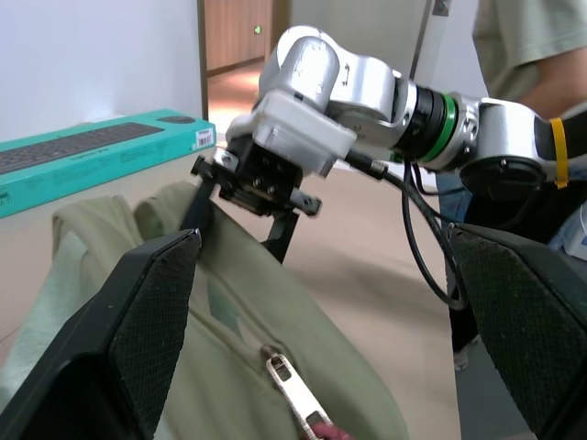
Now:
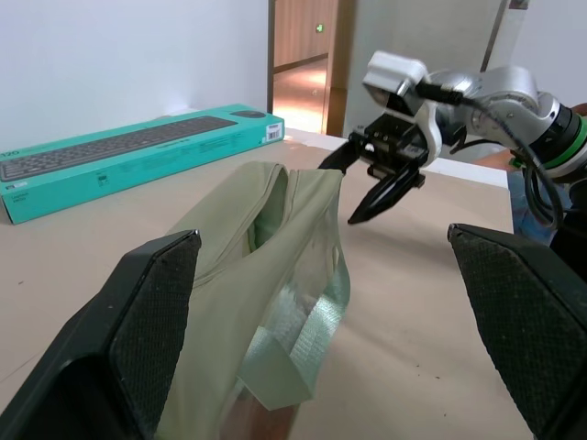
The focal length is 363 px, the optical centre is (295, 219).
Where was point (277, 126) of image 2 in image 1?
[208, 132]
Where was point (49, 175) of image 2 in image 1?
out of view
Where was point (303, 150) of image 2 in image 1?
hidden
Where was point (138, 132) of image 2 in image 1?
[49, 142]
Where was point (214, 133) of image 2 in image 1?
[136, 141]
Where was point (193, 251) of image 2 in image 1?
on the gripper
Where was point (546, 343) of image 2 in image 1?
on the gripper
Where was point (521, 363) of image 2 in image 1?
on the gripper
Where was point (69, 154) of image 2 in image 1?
out of view
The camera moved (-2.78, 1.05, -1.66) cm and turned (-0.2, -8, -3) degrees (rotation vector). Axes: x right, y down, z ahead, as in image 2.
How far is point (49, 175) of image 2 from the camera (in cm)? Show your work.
In image 1: out of view, so can't triangulate
Estimated depth: about 49.3 cm
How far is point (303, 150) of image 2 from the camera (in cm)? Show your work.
In image 1: hidden, so can't triangulate
Estimated depth: about 75.6 cm
